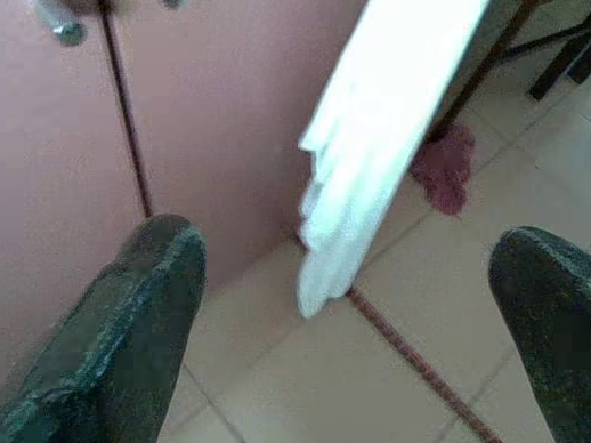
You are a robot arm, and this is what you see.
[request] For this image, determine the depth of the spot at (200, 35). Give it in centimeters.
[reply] Approx. 33.3 cm.
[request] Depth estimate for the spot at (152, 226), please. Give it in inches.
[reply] Approx. 3.6 in.
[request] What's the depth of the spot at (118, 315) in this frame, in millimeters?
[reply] Approx. 64 mm.
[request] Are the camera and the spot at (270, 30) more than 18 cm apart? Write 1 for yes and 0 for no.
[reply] 1
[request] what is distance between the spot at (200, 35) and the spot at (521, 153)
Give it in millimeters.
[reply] Approx. 945 mm.
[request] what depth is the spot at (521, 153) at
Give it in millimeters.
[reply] Approx. 1057 mm.
